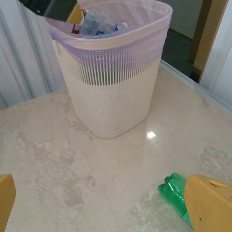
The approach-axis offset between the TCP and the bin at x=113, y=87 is 30.8 centimeters.
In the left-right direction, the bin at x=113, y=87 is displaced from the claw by 2.8 centimeters to the right.
